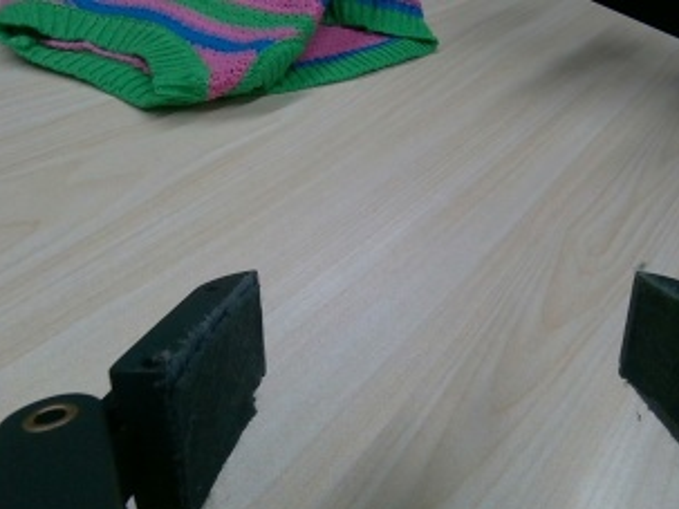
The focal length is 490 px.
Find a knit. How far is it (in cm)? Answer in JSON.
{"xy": [171, 52], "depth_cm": 23.6}
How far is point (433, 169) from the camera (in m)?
0.237
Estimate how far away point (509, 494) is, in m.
0.144
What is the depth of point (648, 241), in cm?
22.9
